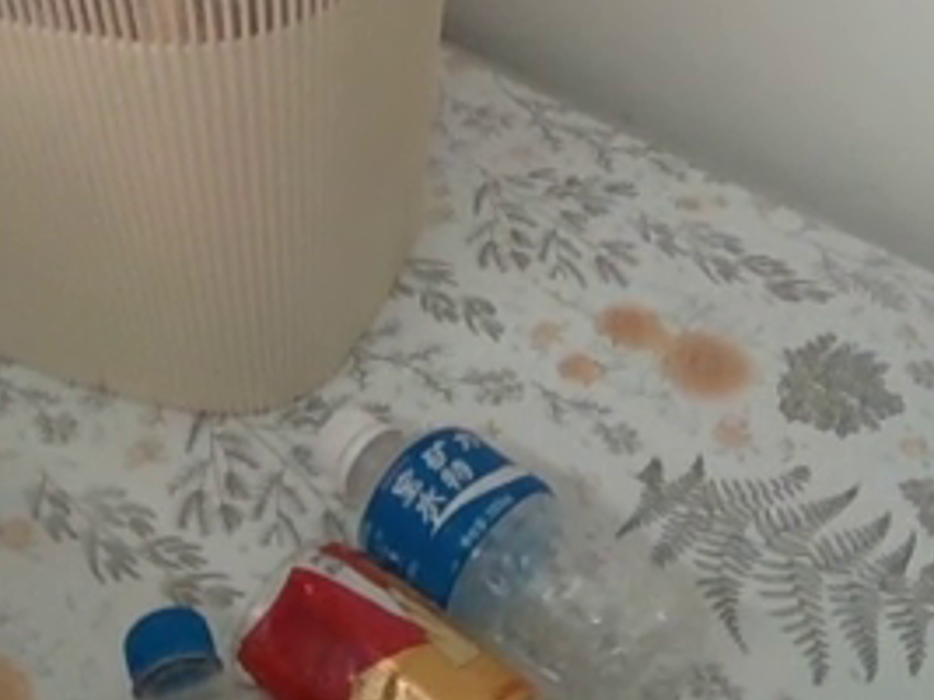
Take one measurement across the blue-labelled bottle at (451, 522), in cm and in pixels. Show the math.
Physical size ~ 16.7 cm
Opposite edges: (322, 428), (681, 689)
Size in the image = sqrt((681 - 322)**2 + (689 - 428)**2) = 444 px
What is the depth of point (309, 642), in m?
0.46
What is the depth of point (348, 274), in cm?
59.0
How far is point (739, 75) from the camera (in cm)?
77.2
